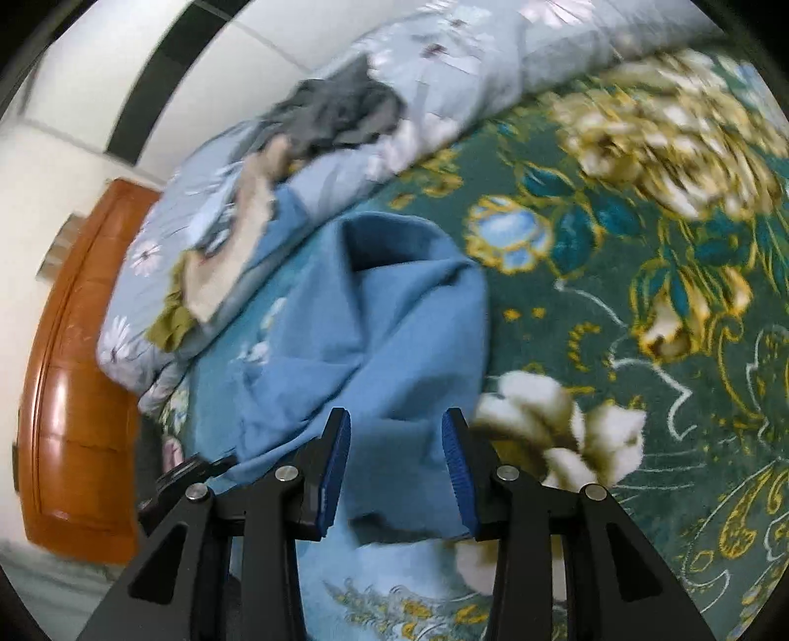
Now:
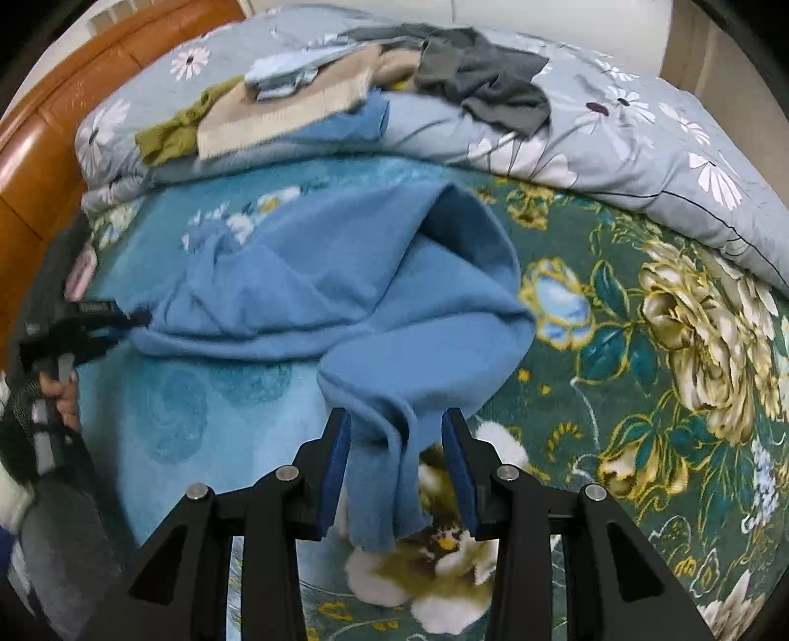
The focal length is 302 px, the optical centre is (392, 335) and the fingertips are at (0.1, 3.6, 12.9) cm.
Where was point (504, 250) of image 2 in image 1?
[421, 229]
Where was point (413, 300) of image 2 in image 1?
[383, 321]
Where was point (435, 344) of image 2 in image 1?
[412, 343]
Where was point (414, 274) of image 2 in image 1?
[376, 301]
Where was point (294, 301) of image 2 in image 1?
[315, 379]
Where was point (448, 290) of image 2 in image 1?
[399, 296]
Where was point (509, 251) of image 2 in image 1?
[425, 227]
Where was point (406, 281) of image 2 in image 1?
[374, 310]
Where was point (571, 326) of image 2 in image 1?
[528, 241]
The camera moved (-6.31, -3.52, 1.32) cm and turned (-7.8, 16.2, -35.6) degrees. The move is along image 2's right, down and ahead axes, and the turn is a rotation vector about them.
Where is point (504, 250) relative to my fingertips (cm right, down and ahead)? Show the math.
Same point in image 1: (421, 229)
Lens distortion: small
Without the rotation = (421, 229) rotated by (7.8, -16.2, 35.6) degrees = (411, 198)
Disparity in x = 411 − 504 = -93 px
Pixels from centre = 411 − 392 = 19 px
Depth = (focal length × move right − pixels from centre × move ahead) ÷ disparity = (302 × (-6.31) − 19 × 1.32) ÷ (-93) = (-1905.62 − 25.08) ÷ (-93) = -1930.7 ÷ (-93) = 20.8 cm
Right of the camera ≈ 8.4 cm
Down from the camera ≈ -6.4 cm
Offset = (right, down, depth) − fingertips = (8.4, -6.4, 20.8) − (0.1, 3.6, 12.9) = (8.3, -10.0, 7.9) cm
Between the fingers? no
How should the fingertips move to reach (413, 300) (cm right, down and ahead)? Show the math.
Same point in image 1: (383, 321)
Lens distortion: small
Without the rotation = (383, 321) rotated by (7.8, -16.2, 35.6) degrees = (323, 250)
Disparity in x = 323 − 413 = -90 px
Pixels from centre = 323 − 392 = -69 px
Depth = (focal length × move right − pixels from centre × move ahead) ÷ disparity = (302 × (-6.31) − (-69) × 1.32) ÷ (-90) = (-1905.62 − (-91.08)) ÷ (-90) = -1814.54 ÷ (-90) = 20.2 cm
Right of the camera = (x − centre x) × depth ÷ focal length = (413 − 392) × 20.2 ÷ 302 = 1.4 cm
Down from the camera = (y − centre y) × depth ÷ focal length = (300 − 335) × 20.2 ÷ 302 = -2.3 cm
Offset = (right, down, depth) − fingertips = (1.4, -2.3, 20.2) − (0.1, 3.6, 12.9) = (1.3, -5.9, 7.3) cm
Between the fingers? no
